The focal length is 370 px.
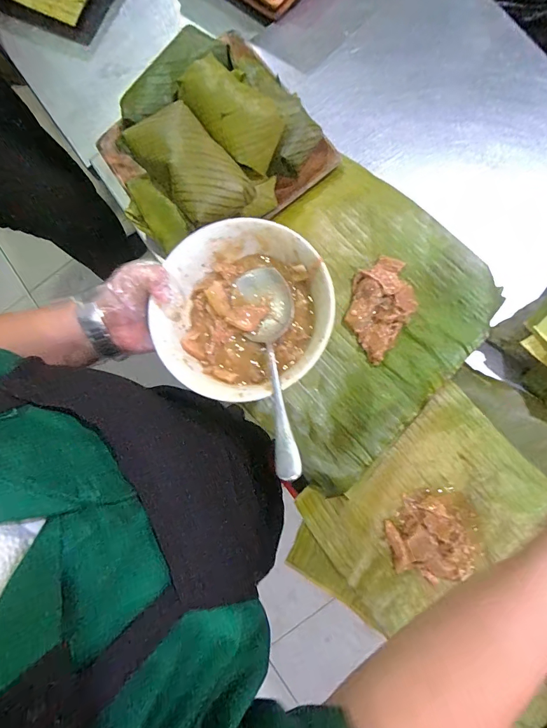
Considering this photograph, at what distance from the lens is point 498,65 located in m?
0.50

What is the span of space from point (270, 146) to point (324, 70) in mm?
216

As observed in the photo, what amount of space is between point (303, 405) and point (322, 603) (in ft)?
3.71

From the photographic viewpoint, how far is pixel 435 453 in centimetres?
45.3

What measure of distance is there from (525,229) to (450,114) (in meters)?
0.19

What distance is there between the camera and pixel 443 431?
0.45 metres

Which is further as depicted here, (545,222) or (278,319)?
(545,222)

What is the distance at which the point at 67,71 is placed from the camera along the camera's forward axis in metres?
0.65

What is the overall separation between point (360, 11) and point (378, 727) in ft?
2.72

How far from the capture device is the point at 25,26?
2.159ft

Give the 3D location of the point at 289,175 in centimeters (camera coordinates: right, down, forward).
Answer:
(2.2, -25.6, 50.2)

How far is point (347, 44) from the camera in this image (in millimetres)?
541

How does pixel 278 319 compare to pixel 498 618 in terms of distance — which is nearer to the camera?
pixel 498 618

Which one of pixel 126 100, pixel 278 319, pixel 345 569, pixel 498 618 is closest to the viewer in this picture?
pixel 498 618

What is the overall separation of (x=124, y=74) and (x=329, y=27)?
12.92 inches

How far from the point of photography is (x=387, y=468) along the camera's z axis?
45.9 cm

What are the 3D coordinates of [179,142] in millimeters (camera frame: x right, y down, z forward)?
(-104, -245, 410)

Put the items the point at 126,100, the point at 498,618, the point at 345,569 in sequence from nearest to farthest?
the point at 498,618 → the point at 345,569 → the point at 126,100

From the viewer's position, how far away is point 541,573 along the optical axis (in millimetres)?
247

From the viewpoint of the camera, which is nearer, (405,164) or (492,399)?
(492,399)

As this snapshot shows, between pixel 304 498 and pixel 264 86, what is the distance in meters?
0.53

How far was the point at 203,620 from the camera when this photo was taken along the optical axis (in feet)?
0.77

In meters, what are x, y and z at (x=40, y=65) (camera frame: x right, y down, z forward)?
(-0.416, -0.534, 0.661)
